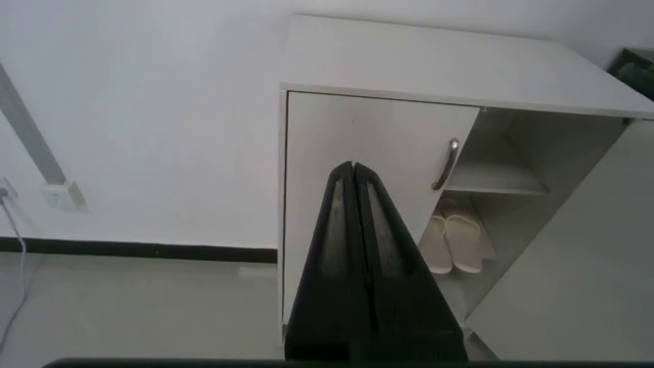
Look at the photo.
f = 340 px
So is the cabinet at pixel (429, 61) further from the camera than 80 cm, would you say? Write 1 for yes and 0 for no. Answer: 0
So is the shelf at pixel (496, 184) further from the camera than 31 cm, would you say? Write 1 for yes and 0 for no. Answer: 1
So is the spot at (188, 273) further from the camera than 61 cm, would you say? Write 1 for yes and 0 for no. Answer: 1
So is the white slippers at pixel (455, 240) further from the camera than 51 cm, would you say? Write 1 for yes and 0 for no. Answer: 1
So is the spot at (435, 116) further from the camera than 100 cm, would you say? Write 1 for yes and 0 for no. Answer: 0
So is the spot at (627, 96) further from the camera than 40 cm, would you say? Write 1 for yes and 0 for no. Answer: 1
